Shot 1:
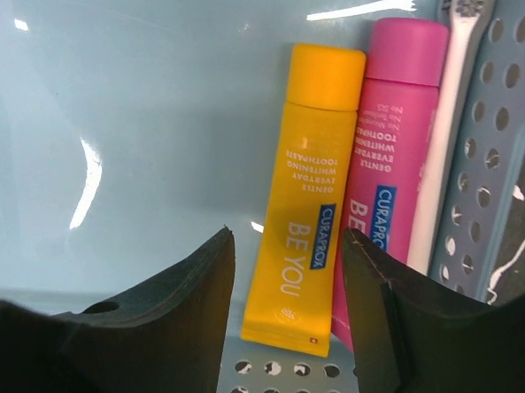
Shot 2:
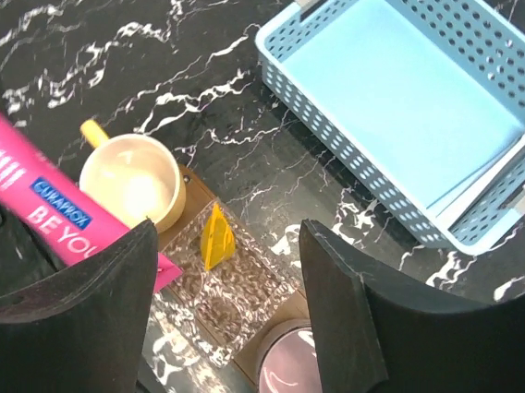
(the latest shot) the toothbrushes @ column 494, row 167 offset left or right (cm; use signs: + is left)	-28.6
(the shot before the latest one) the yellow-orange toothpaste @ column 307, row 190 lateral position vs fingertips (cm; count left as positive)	-0.8
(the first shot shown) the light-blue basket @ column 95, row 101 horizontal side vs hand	left
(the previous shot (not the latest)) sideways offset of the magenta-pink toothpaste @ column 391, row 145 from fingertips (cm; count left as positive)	-3.9
